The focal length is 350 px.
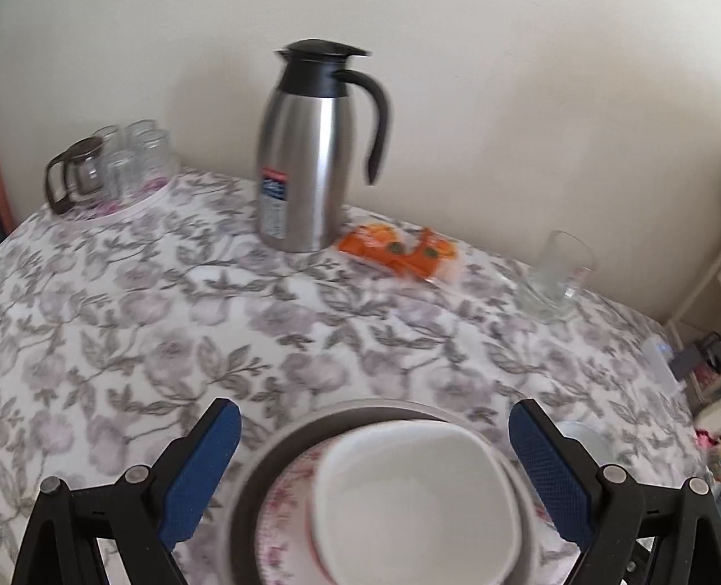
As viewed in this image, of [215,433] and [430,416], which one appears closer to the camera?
[215,433]

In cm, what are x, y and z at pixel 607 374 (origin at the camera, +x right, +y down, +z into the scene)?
(36.3, 11.8, 40.1)

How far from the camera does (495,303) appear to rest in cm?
46.4

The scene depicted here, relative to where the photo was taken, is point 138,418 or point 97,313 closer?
point 138,418

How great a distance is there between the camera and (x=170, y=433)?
0.867ft

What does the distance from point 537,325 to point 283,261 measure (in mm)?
367

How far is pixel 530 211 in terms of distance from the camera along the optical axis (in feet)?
1.736

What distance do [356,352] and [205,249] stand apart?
0.844 feet

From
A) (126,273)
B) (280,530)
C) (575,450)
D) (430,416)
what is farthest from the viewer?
(126,273)

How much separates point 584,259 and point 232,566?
51.1 centimetres

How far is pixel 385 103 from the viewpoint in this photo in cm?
33.4

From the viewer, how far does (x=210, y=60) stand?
46.8cm

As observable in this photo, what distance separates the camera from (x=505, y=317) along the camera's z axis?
17.48 inches

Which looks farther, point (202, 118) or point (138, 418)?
point (202, 118)

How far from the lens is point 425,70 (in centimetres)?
42.7

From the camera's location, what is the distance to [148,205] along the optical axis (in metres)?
0.490

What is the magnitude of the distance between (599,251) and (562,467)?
619 millimetres

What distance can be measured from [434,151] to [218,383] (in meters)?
0.453

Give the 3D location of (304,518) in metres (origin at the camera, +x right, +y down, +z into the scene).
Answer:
(-0.042, 0.164, 0.210)

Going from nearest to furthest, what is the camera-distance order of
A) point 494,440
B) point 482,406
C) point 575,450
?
point 575,450 → point 494,440 → point 482,406

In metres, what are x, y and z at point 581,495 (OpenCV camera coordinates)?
(0.053, 0.048, 0.059)

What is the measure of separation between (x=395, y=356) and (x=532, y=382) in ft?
0.562

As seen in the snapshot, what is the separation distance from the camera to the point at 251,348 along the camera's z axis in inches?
13.71
